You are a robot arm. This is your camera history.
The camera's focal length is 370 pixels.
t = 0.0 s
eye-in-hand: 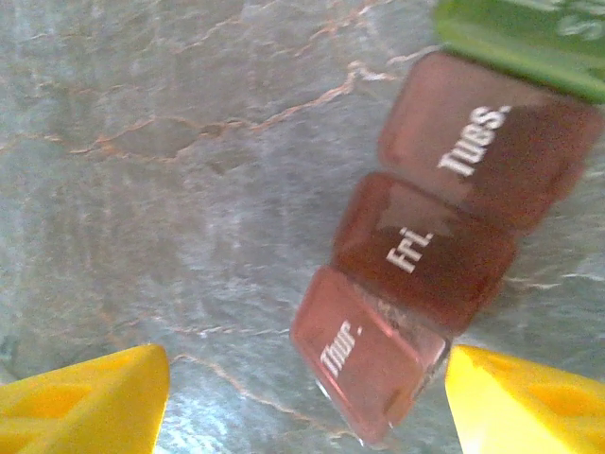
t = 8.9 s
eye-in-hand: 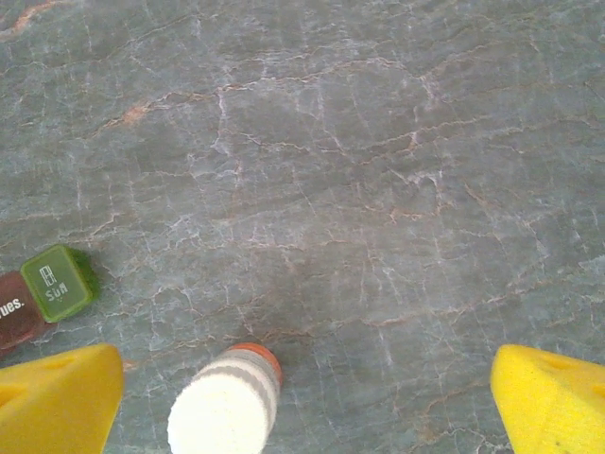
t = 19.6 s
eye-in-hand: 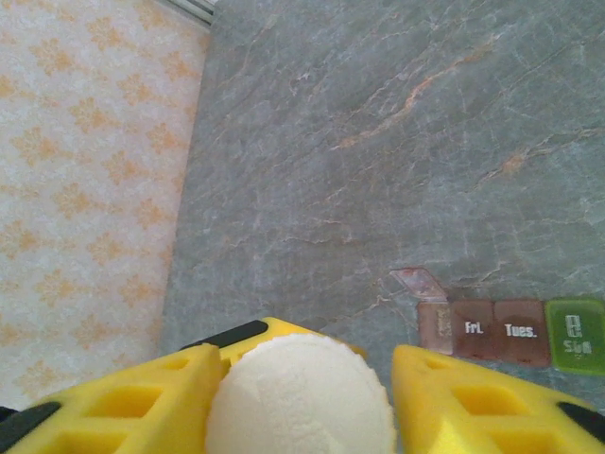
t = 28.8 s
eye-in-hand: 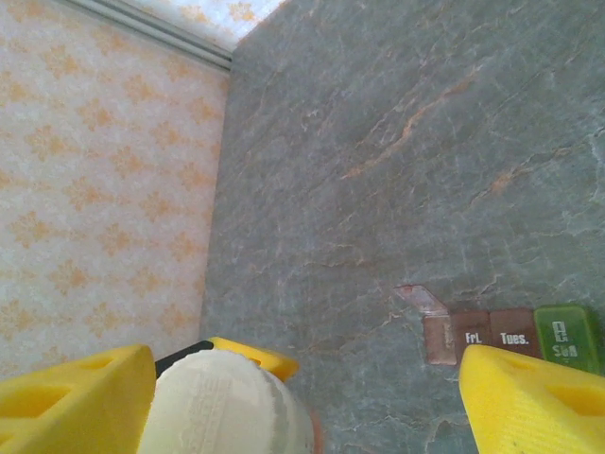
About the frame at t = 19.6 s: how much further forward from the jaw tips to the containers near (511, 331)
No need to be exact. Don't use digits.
Eleven centimetres
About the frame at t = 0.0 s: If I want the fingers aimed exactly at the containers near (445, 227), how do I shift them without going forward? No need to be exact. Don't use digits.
Three centimetres to the right; three centimetres up
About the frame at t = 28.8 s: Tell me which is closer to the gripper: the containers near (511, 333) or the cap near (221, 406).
The cap
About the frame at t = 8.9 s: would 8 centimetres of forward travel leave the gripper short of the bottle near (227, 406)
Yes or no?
No
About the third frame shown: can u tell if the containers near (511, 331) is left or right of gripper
Right
